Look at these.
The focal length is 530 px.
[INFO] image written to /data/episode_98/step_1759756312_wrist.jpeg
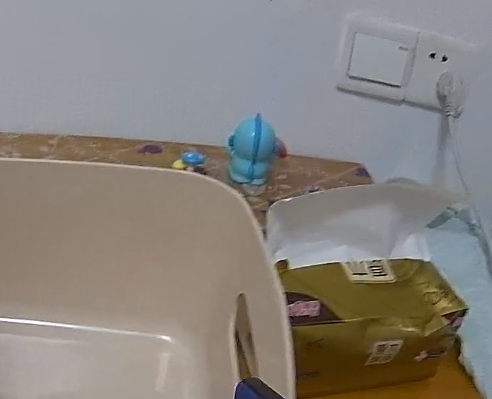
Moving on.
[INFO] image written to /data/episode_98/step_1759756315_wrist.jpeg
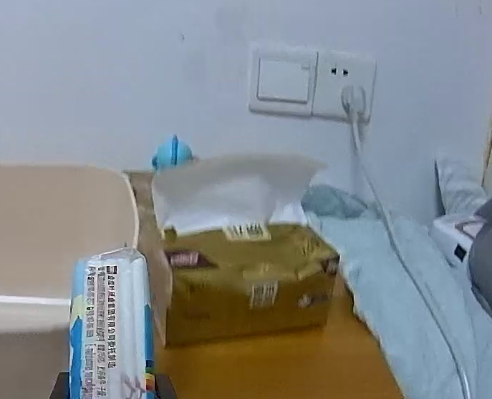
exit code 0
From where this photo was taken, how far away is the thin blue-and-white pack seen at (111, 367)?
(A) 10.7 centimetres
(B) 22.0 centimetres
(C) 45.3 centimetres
(A)
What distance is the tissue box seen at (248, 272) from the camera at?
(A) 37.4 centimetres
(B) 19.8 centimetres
(A)
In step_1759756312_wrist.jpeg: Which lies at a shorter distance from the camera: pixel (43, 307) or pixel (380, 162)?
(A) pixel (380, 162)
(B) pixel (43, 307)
(B)
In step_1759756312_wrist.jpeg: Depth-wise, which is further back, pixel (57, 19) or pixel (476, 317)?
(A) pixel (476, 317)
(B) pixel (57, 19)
(B)
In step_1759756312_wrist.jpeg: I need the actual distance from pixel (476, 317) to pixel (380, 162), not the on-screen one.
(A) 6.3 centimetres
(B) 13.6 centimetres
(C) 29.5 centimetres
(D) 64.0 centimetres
(C)
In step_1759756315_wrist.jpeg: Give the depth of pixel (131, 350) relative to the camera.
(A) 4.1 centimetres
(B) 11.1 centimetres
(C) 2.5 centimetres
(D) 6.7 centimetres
(B)
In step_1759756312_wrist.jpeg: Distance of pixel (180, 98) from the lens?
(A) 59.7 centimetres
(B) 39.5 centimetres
(A)
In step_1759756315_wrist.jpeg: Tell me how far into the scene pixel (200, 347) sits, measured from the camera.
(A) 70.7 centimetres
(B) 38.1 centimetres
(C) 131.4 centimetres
(B)
